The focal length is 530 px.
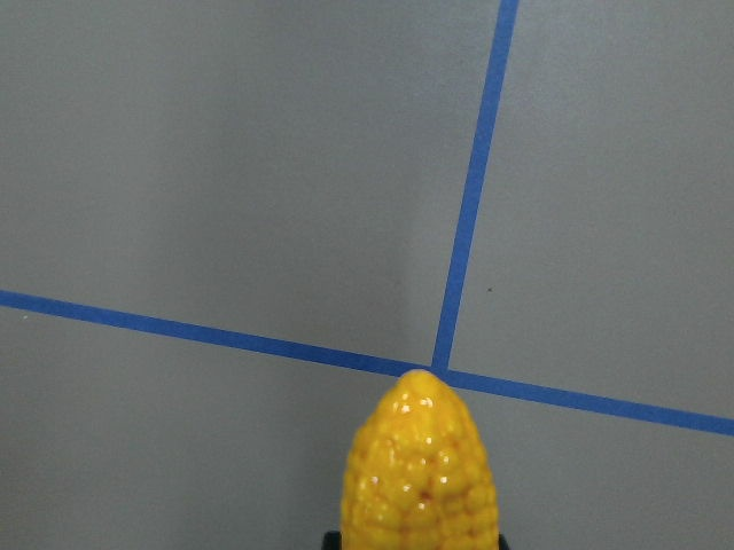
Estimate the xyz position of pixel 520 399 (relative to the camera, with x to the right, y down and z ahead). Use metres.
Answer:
(0.095, 0.079, 0.329)

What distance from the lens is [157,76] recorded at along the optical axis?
1.058 feet

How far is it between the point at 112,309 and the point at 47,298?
1.70 inches

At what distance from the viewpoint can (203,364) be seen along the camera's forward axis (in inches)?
13.22

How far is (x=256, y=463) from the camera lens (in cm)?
34.0

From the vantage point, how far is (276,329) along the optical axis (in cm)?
33.3

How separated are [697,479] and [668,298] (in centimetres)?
11.6

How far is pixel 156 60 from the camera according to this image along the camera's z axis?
0.32 m

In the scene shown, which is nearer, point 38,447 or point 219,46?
point 219,46

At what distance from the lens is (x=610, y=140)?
1.026 ft

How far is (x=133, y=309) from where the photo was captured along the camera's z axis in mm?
334

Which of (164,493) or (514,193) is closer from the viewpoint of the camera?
(514,193)

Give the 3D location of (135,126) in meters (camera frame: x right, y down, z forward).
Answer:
(-0.142, -0.090, 0.325)

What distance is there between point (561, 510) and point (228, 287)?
0.25 m

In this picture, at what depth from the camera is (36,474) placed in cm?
34.8

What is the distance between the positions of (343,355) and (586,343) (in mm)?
150

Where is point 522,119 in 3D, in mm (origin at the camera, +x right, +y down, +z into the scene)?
(92, -91, 315)

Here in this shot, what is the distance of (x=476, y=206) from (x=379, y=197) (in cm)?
5.9

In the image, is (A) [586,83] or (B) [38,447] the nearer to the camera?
(A) [586,83]

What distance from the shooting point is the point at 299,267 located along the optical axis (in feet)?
1.08

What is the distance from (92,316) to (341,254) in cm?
16.4
